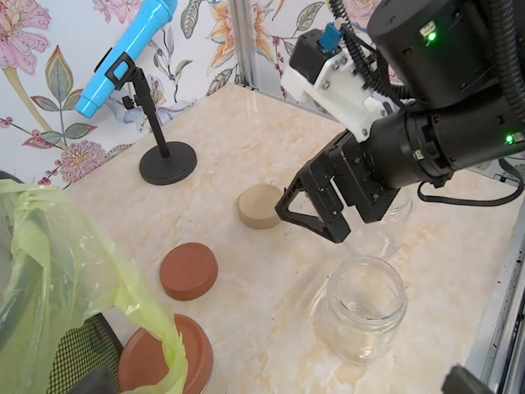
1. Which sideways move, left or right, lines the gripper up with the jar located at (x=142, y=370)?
left
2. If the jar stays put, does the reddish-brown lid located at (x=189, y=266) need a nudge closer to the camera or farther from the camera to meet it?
closer
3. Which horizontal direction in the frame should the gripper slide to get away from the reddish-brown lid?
right
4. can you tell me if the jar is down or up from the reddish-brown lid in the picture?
down
